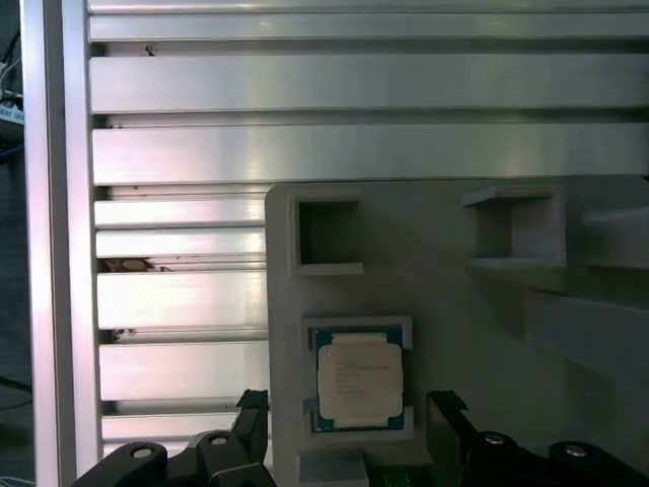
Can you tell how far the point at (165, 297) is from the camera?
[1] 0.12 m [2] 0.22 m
[2]
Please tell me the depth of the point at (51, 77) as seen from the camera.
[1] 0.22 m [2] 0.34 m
[1]
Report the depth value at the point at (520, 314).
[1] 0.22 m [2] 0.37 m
[1]
